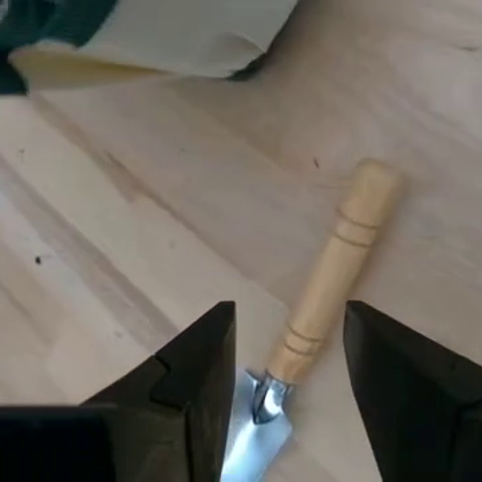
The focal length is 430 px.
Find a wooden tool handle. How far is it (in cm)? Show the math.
Location: (367, 206)
Opposite edges: (316, 265), (354, 282)
Size in pixels = sqrt((354 - 316)^2 + (282 - 265)^2) = 42 px
Physical size: about 1.5 cm
Distance = focal length * physical size / size in pixels = 430 * 1.5 / 42 = 15.4 cm
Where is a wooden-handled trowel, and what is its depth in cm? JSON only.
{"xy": [260, 426], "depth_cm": 18.8}
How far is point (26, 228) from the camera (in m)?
0.256
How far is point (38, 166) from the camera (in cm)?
24.5
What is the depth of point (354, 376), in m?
0.094
